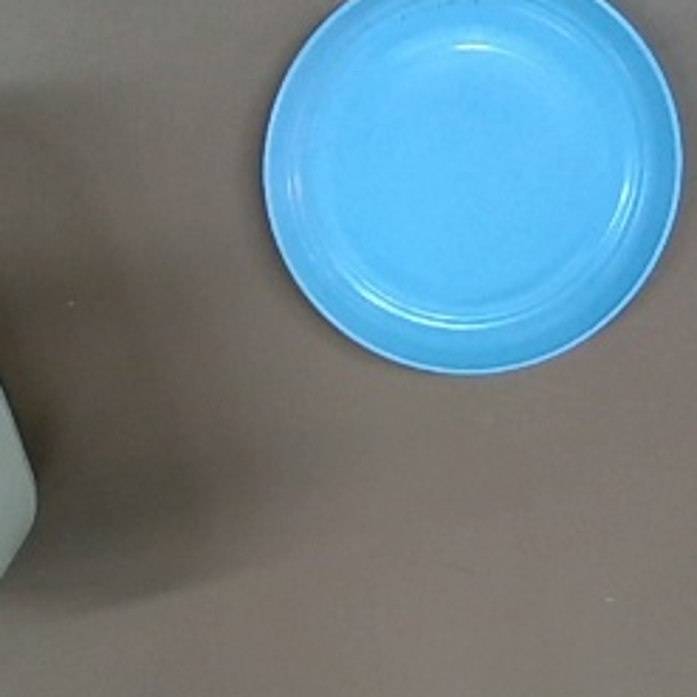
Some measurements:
Estimate the width of the blue plate near column 475, row 150: is it below 260 mm? Yes or no? -> Yes.
In which direction, left or right, would the blue plate near column 475, row 150 need to slide to be horizontally centred in this wrist-camera image? -> Left.
